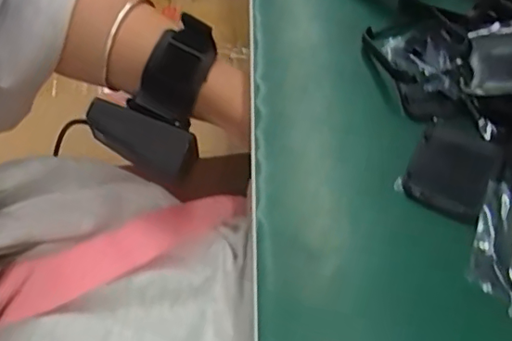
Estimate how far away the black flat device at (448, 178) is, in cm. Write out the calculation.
Edges: (471, 125), (427, 207)
Real span: about 3.6 cm
Apparent span = sqrt((471 - 427)^2 + (207 - 125)^2) = 93 px
Focal length: about 550 px
Depth = focal length * real span / apparent span = 550 * 3.6 / 93 = 21.3 cm
